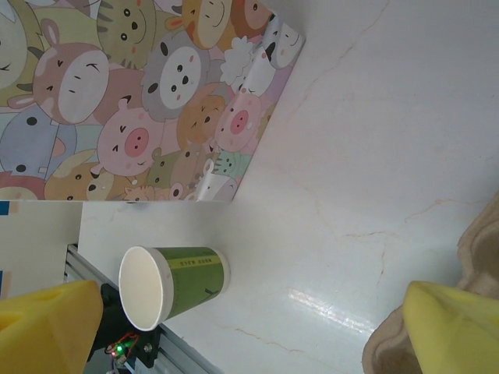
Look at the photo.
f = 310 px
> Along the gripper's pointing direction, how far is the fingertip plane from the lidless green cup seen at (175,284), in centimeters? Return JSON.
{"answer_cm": 16.4}
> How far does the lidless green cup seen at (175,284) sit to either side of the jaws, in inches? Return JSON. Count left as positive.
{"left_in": 3.0}
